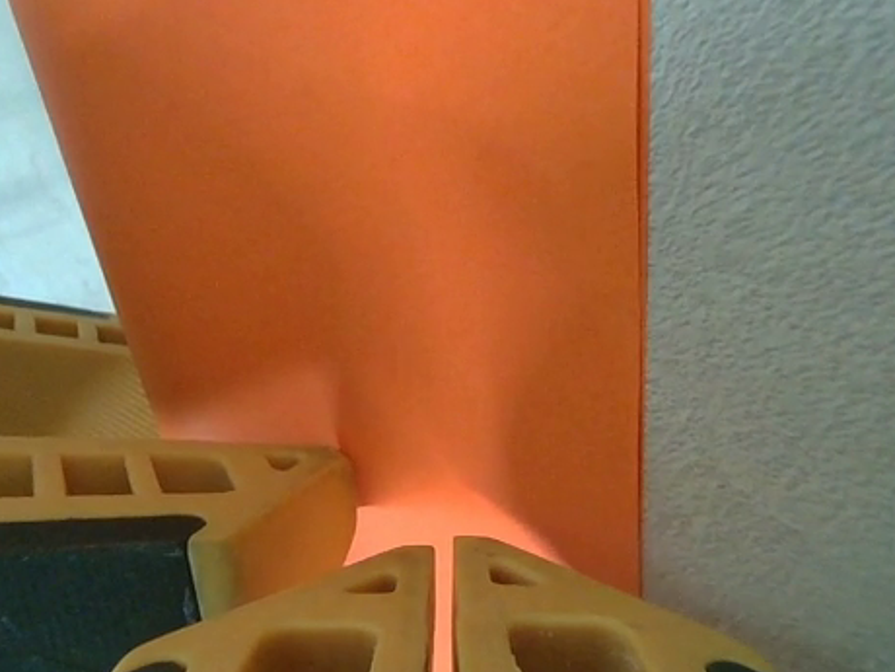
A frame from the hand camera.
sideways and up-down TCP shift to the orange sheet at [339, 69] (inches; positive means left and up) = (0.5, 2.3)
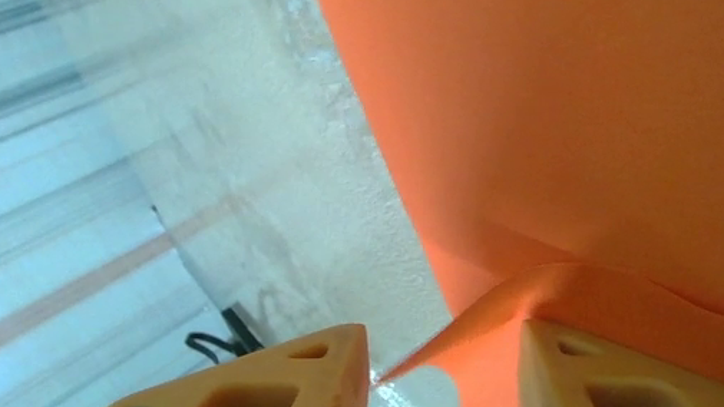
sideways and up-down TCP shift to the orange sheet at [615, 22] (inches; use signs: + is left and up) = (-0.7, 2.3)
